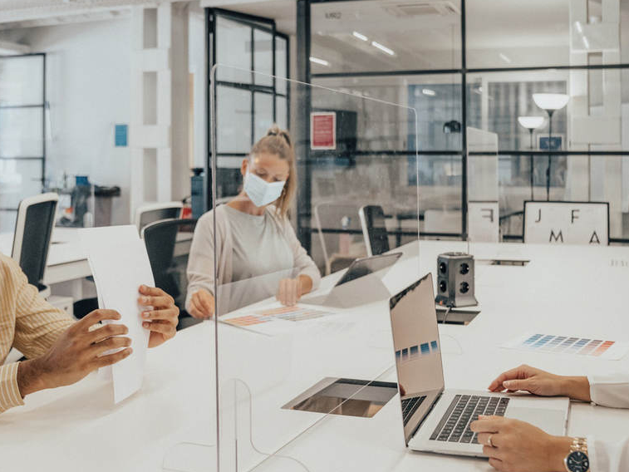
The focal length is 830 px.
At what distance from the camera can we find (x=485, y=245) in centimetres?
437

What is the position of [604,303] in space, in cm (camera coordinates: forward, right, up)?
(286, 97, -23)

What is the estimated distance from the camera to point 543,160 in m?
6.71

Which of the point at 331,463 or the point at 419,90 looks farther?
the point at 419,90

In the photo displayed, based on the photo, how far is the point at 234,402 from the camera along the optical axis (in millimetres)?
1208

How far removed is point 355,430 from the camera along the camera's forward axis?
147 cm

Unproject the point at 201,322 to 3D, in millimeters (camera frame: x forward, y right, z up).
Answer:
(2615, -358, -272)

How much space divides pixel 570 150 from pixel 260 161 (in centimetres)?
574

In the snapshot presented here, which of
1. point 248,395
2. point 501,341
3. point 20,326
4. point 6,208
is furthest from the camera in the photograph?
point 6,208

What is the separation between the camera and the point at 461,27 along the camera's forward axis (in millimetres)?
6834

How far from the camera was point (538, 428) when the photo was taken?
1.30m

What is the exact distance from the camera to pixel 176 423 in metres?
1.46

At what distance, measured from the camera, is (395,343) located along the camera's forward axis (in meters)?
1.39

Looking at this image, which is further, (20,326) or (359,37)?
(359,37)

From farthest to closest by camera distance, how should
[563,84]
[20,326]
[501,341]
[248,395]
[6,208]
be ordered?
[6,208] → [563,84] → [501,341] → [20,326] → [248,395]

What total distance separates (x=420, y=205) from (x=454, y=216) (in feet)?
14.7

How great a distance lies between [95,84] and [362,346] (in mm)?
8566

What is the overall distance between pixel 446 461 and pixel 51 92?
31.0ft

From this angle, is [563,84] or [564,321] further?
[563,84]

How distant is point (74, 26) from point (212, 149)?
933 centimetres

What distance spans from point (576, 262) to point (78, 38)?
24.2 ft

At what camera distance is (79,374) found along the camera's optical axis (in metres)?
1.45

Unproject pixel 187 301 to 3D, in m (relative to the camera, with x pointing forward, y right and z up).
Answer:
(1.85, -0.28, -0.15)
